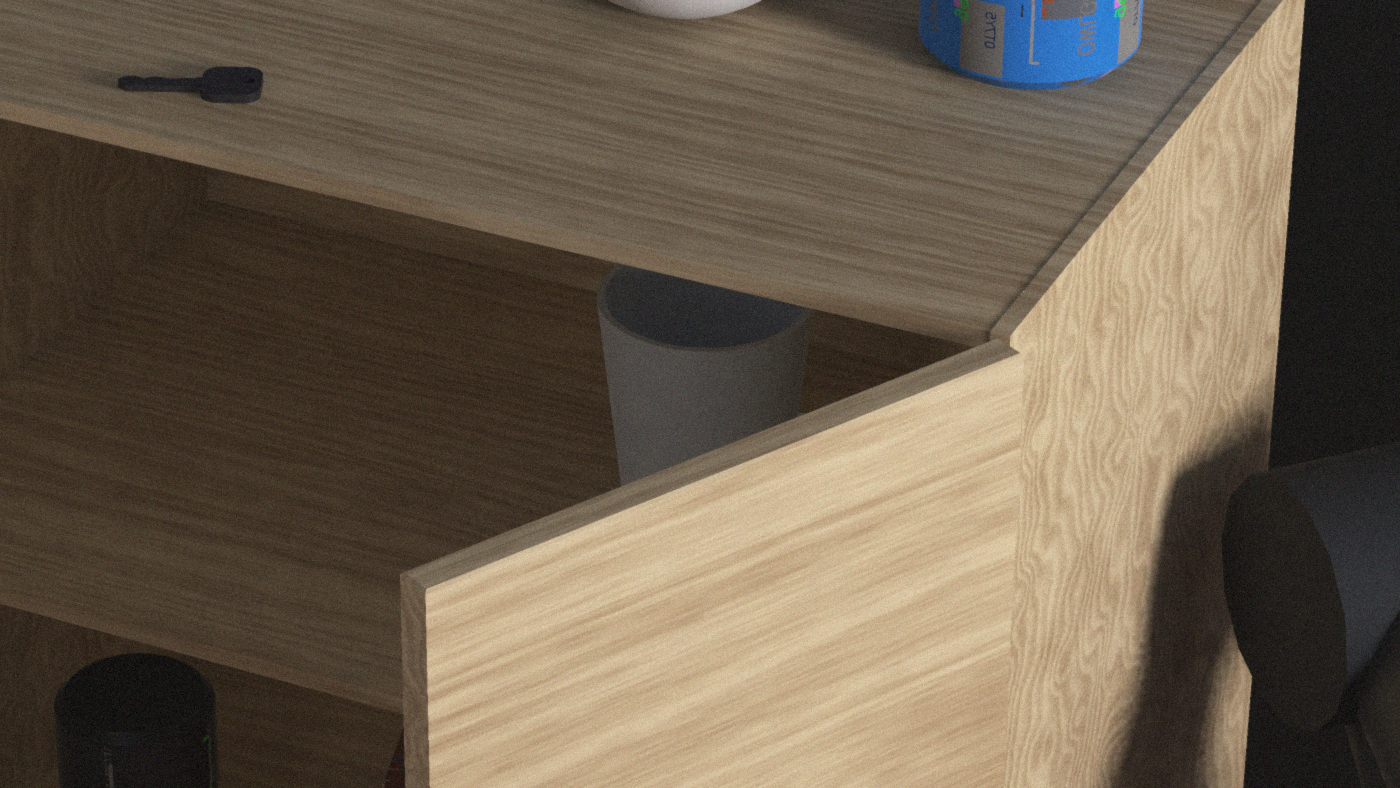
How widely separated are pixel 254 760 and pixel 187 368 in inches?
8.64

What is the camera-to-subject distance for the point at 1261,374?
203.7 cm

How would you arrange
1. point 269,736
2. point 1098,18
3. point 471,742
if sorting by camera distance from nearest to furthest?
point 471,742, point 1098,18, point 269,736

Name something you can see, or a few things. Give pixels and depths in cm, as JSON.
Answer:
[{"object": "key", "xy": [208, 85], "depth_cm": 186.6}]

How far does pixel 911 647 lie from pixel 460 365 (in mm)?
436

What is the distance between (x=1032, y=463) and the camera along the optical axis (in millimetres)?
1777

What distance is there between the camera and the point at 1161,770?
203.1cm

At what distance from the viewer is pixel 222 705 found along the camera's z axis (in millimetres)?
2294

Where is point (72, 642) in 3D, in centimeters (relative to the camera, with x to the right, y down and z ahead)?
(-27.5, 10.9, 222.5)

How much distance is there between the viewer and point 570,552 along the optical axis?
161.6cm

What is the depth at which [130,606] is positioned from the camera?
77.50 inches

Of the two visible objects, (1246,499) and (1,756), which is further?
(1,756)

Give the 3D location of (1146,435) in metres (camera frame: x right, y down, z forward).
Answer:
(0.167, 0.016, 1.902)

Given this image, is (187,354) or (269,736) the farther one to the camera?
(269,736)

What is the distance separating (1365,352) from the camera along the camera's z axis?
227.1 cm

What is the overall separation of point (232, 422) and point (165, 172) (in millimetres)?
166

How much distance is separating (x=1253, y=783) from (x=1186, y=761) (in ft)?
1.235

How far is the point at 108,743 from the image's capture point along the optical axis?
2.061 m
